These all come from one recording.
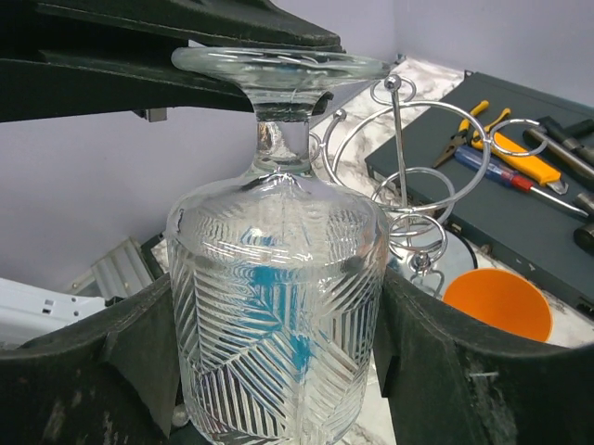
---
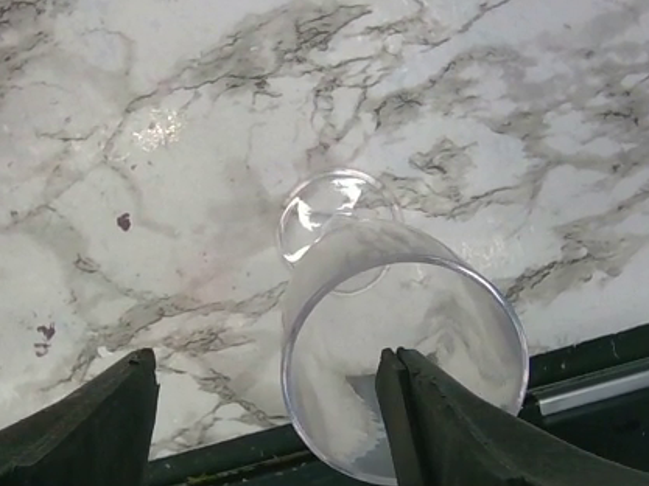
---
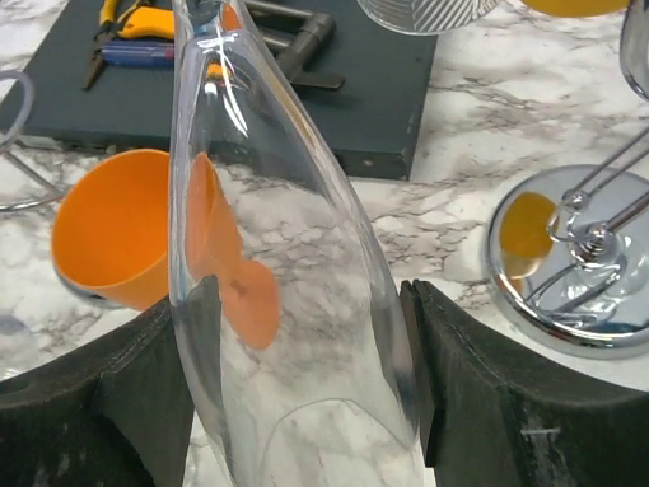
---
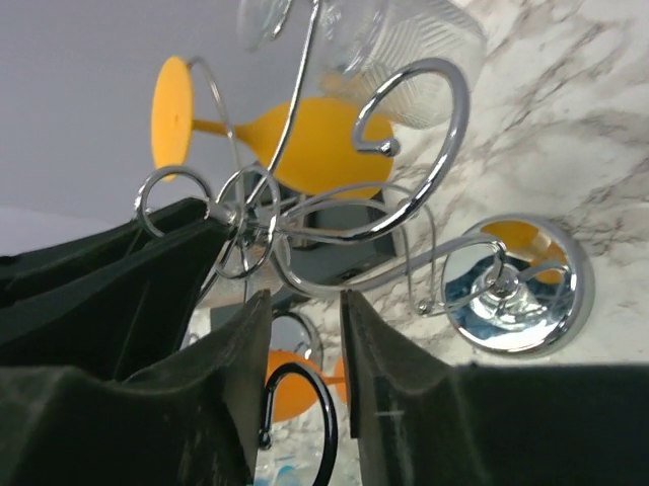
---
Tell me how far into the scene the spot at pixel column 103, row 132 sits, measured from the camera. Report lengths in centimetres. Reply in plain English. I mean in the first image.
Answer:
59.1 cm.
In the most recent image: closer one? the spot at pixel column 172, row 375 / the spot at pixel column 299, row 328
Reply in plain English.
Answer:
The spot at pixel column 172, row 375 is nearer the lens.
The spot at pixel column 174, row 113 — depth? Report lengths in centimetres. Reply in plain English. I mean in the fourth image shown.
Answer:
Roughly 26.5 cm from the viewpoint.
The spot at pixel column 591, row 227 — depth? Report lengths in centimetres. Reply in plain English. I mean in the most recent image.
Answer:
Roughly 36.2 cm.
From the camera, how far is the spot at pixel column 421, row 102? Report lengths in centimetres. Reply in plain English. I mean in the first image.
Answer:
Approximately 36.9 cm.
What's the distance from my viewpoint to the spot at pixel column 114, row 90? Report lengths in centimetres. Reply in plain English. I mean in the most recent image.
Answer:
It's 63.0 cm away.
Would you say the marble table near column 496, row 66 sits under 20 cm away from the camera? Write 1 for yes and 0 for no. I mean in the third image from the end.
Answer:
0
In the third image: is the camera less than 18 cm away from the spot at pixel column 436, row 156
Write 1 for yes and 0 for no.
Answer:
0
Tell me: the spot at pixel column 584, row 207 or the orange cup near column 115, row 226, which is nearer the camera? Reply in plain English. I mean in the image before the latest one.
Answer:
That's the spot at pixel column 584, row 207.
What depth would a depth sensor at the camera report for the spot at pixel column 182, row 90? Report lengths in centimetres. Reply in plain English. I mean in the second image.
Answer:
The camera is 32.4 cm from the spot at pixel column 182, row 90.
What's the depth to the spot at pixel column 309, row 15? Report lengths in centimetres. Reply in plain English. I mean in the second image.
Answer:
32.2 cm.
